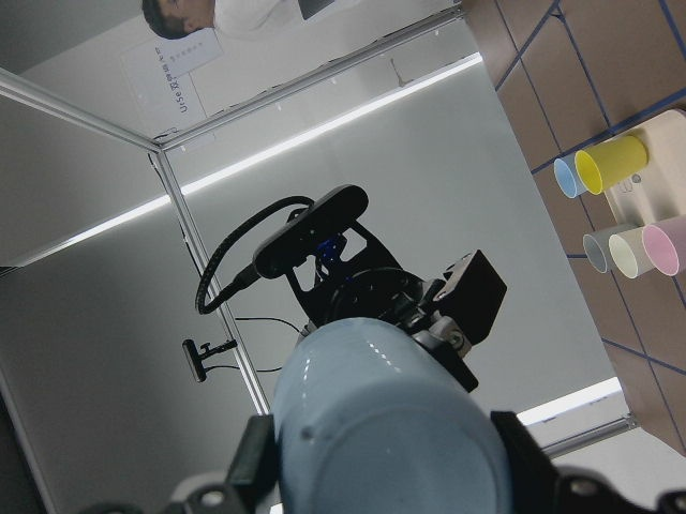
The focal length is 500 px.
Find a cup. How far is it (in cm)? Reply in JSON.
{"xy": [606, 163], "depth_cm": 76.9}
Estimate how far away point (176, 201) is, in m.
1.441
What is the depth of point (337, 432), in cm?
12.2
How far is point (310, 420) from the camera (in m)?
0.127
